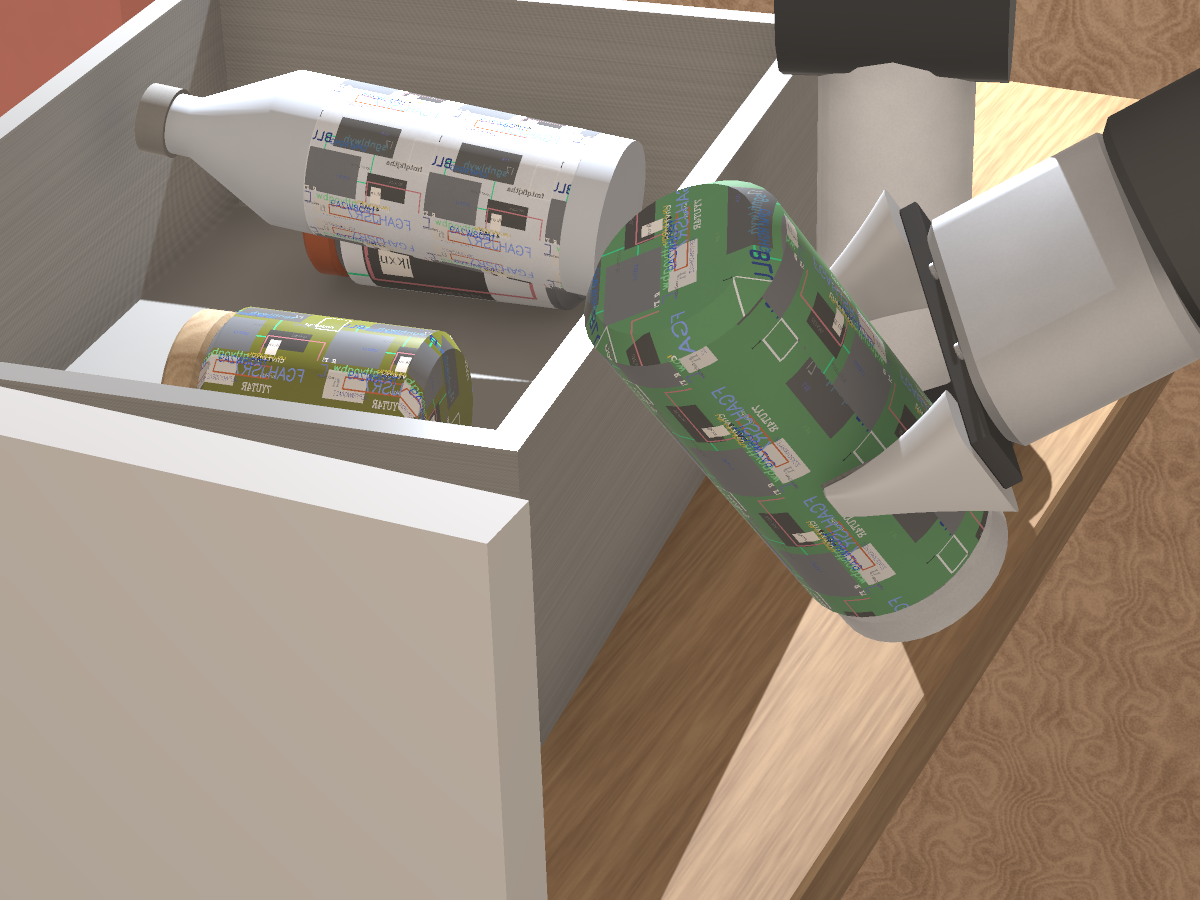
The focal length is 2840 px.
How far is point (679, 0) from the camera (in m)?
1.727
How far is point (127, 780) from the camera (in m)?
0.692
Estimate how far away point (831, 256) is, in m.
1.096
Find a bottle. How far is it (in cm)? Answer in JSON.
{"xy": [409, 172], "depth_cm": 115.9}
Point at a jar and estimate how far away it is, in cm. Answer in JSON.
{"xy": [783, 401], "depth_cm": 76.2}
